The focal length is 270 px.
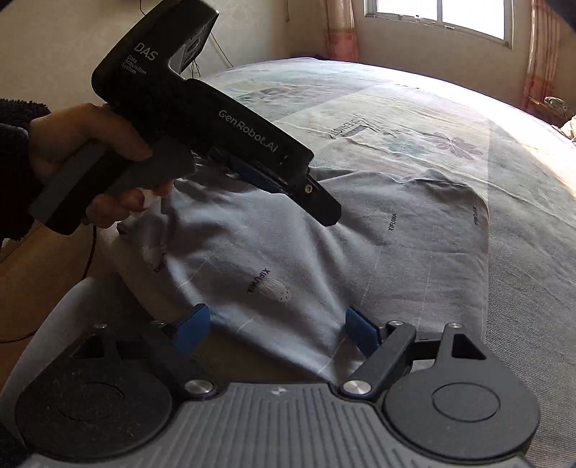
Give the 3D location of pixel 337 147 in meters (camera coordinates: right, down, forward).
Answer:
(0.078, -0.135, 0.339)

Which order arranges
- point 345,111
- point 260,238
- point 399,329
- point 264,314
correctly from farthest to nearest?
point 345,111 > point 260,238 > point 264,314 > point 399,329

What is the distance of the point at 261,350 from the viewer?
0.14 metres

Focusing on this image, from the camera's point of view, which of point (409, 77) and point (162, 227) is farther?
point (409, 77)

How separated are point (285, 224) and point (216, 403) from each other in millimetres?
159

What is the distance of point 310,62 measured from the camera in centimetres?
123.5

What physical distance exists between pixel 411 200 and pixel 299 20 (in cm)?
279.2

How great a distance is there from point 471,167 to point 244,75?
90.6 centimetres

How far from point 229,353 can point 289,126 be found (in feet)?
1.18

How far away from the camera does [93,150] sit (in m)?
0.12

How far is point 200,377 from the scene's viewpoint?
0.204ft

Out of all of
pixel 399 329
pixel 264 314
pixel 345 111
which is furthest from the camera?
pixel 345 111

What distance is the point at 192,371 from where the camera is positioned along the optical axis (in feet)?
0.21

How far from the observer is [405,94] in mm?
588

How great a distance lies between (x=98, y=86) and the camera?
107 millimetres

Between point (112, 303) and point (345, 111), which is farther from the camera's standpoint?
point (345, 111)

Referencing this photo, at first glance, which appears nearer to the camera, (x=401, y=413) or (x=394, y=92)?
(x=401, y=413)

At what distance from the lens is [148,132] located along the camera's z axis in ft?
0.42

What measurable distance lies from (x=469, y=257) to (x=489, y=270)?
0.02m

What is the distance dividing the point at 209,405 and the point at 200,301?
0.12 m

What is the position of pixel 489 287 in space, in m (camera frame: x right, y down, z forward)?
(0.160, 0.030, 0.157)

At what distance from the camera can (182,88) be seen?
111 millimetres

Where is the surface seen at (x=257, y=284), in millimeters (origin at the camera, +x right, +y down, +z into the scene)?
(-14, 24, 170)
